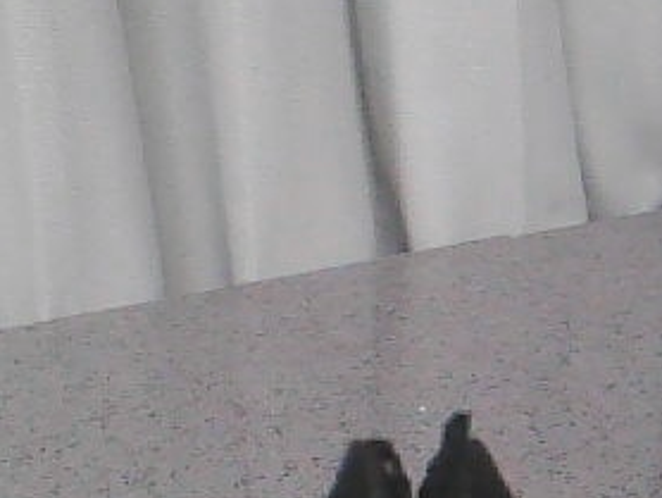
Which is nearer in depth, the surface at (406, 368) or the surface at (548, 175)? The surface at (406, 368)
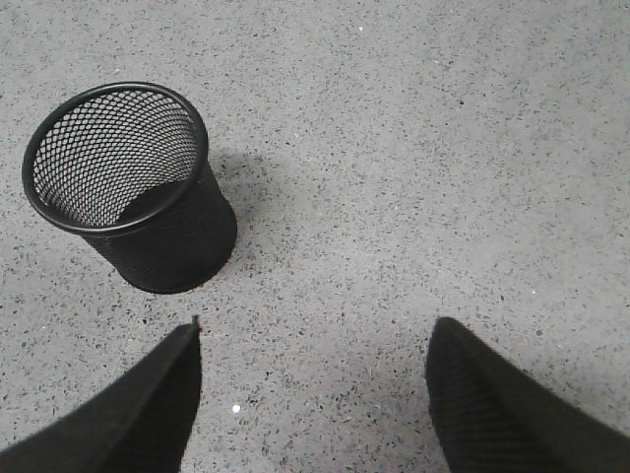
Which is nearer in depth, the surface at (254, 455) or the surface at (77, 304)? The surface at (254, 455)
